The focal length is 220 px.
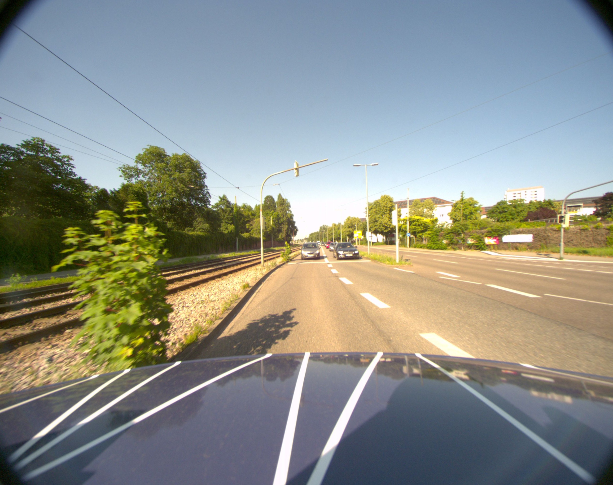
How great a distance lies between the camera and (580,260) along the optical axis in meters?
15.1

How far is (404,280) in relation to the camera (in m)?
8.75

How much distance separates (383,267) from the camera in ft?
42.3

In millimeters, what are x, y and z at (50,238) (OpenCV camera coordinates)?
(-14725, -379, 12330)

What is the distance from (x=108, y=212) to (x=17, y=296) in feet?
39.4

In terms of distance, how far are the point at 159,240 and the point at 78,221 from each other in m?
5.51

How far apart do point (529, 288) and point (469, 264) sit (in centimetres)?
769

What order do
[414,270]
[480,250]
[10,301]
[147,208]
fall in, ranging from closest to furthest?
1. [10,301]
2. [414,270]
3. [147,208]
4. [480,250]

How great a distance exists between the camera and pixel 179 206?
95.9ft

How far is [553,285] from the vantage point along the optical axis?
7.20m

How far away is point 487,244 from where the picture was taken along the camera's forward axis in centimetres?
2413

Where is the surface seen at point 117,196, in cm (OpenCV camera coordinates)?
(-1474, -374, 1670)

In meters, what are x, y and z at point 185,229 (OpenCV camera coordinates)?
(-16.99, -2.15, 29.97)

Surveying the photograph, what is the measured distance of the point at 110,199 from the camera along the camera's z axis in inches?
642

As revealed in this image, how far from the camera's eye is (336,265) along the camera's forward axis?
49.4 ft

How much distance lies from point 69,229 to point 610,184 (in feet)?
106

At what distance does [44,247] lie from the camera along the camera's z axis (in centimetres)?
1202

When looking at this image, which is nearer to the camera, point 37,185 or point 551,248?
point 37,185

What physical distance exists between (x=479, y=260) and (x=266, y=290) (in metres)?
16.8

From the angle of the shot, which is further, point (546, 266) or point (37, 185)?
point (37, 185)

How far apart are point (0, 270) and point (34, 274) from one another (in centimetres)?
124

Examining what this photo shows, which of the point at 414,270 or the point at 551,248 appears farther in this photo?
the point at 551,248

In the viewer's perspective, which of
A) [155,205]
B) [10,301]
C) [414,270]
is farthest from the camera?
[155,205]
